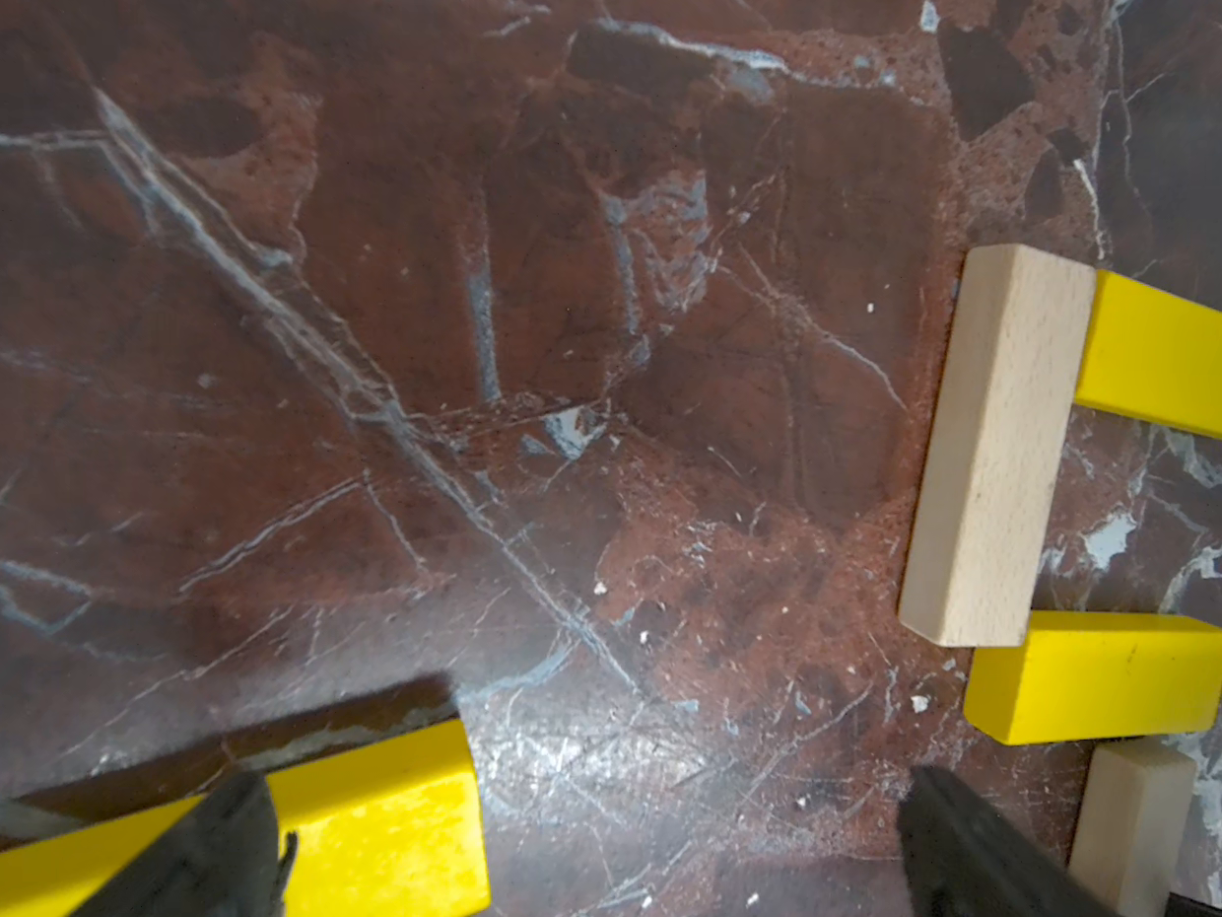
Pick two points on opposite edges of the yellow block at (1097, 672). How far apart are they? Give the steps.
Real size ≈ 3.3 cm
Edge pixels: (1097, 613), (1097, 738)
Size in pixels = 738 - 613 = 125 px
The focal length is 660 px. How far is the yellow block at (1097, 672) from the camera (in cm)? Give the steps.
Distance = focal length · real size / size in pixels = 660 · 3.3 / 125 = 17.4 cm
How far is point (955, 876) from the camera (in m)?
0.081
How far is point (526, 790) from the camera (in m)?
0.141
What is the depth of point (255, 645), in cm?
11.9
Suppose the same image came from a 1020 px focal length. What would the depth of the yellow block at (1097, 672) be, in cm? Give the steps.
Distance = focal length · real size / size in pixels = 1020 · 3.3 / 125 = 26.9 cm
